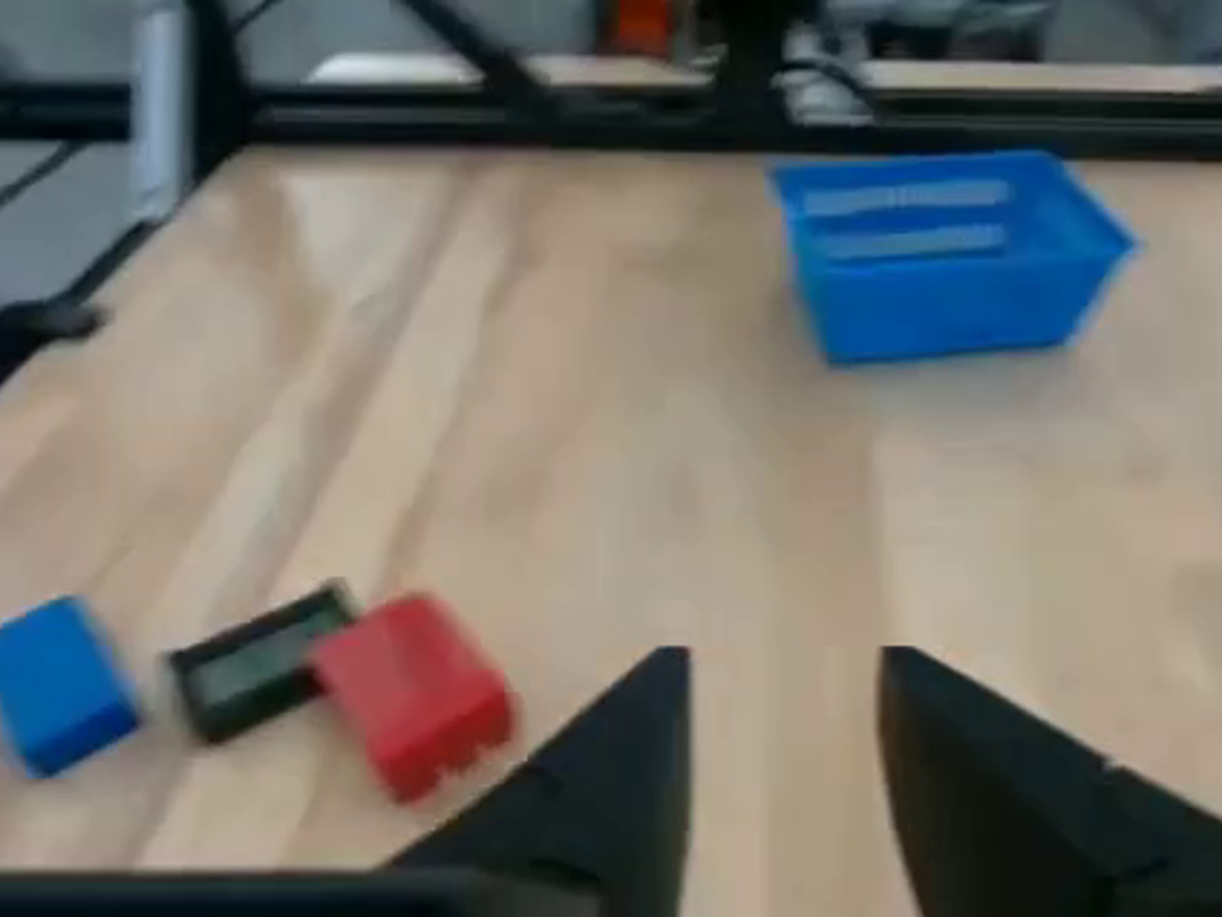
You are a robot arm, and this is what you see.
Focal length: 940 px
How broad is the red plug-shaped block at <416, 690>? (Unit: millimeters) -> 43 mm
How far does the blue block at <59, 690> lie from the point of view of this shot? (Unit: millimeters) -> 304 mm
